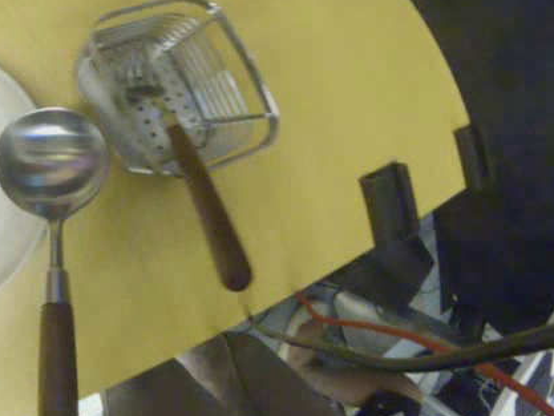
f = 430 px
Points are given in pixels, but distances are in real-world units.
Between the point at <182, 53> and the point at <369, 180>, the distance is 20 centimeters.
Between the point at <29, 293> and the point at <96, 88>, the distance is 17 centimeters.
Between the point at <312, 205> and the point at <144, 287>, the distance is 17 centimeters.
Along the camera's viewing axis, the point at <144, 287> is 31 centimeters out.
